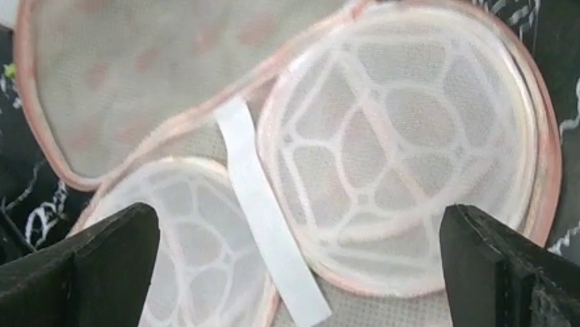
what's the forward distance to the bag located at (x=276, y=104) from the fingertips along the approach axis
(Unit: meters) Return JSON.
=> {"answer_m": 0.140}
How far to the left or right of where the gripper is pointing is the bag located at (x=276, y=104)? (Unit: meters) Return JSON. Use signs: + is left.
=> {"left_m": 0.018}
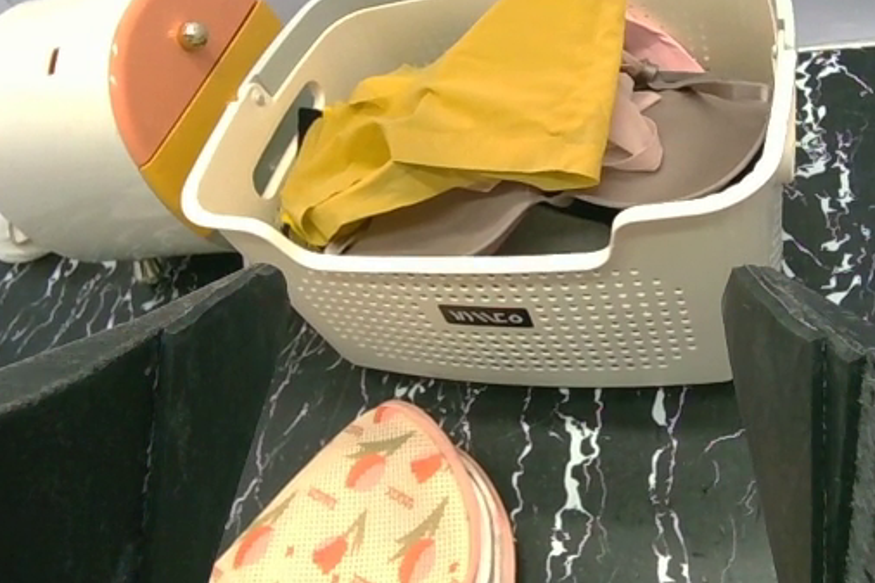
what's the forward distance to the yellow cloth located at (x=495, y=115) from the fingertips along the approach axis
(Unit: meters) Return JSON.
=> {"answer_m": 0.244}
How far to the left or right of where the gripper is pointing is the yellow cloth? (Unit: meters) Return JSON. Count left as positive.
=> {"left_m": 0.017}
